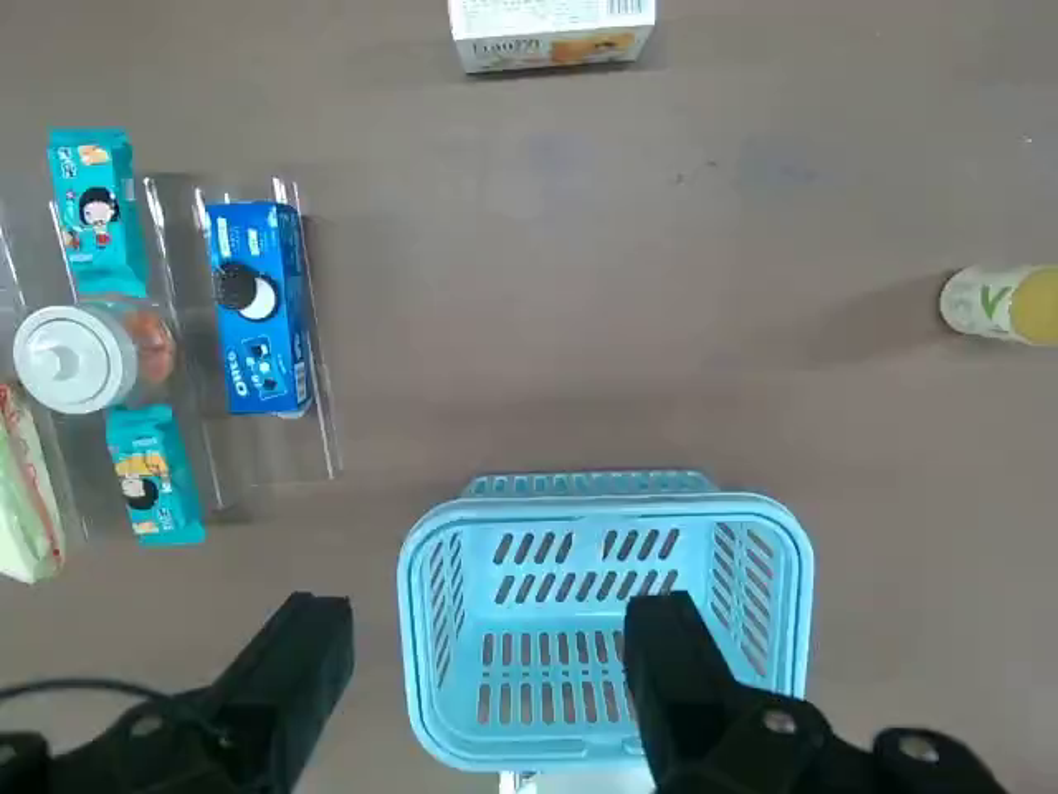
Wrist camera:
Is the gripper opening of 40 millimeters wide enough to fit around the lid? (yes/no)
No

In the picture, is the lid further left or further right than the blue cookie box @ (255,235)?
Left

